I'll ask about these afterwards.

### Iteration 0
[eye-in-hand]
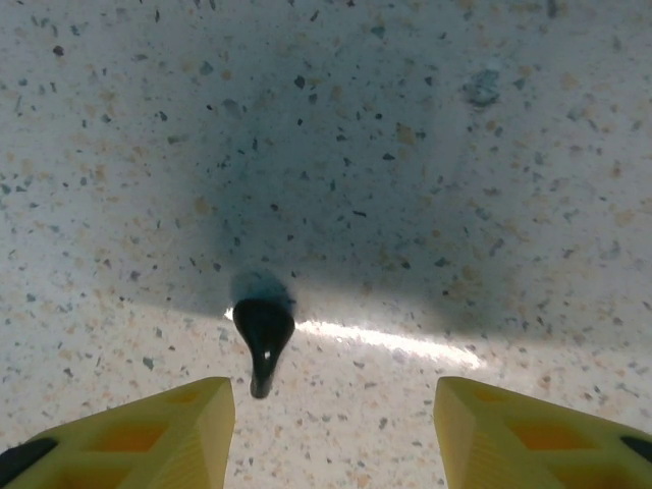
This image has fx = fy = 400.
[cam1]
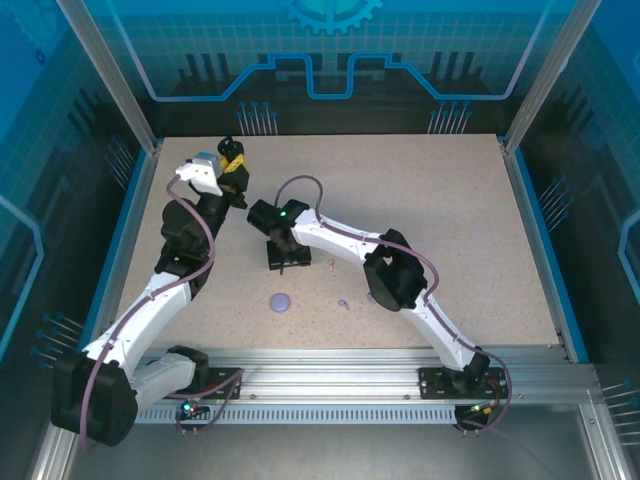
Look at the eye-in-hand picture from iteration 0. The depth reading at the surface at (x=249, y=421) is 12.3 centimetres.

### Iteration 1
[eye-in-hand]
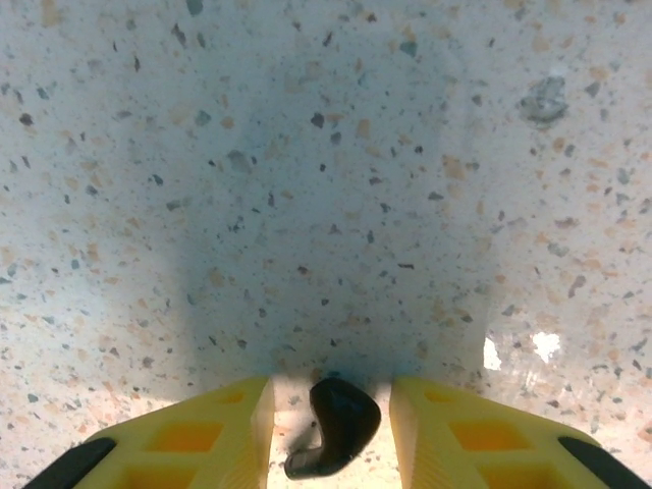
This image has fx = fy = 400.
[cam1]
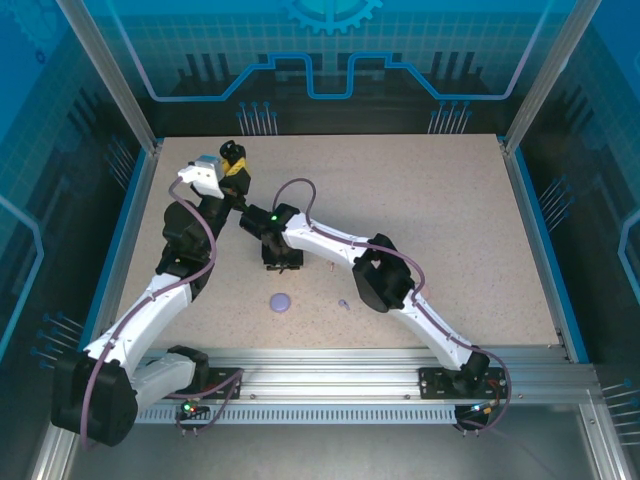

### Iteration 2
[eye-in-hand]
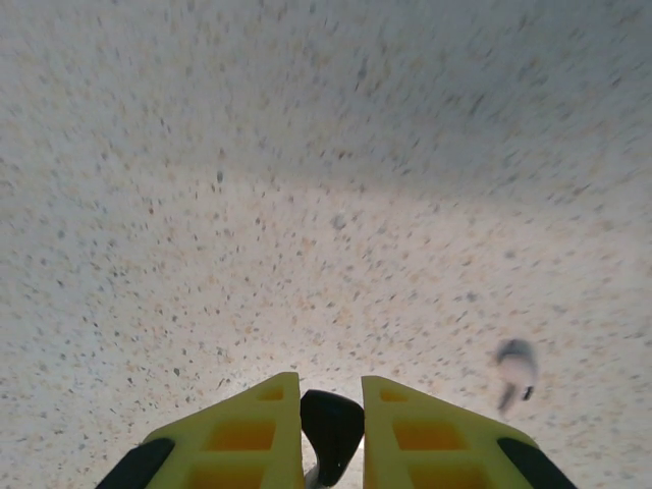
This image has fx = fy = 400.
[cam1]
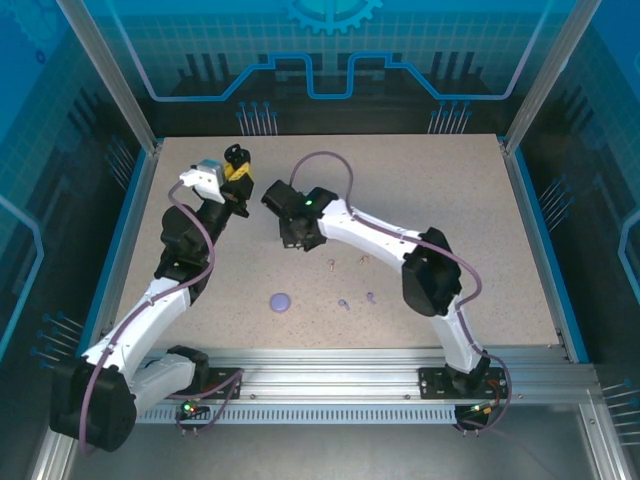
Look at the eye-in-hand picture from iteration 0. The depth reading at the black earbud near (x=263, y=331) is 10.3 centimetres.
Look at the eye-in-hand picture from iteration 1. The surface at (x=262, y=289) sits 8.6 centimetres from the camera.
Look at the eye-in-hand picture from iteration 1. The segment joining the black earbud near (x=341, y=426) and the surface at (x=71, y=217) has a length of 7.1 centimetres.
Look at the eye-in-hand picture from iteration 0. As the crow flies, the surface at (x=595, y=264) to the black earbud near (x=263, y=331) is 8.4 centimetres.
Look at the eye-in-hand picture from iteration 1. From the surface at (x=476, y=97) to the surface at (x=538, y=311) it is 4.5 centimetres.
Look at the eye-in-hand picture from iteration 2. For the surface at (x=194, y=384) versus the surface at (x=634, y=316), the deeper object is the surface at (x=194, y=384).
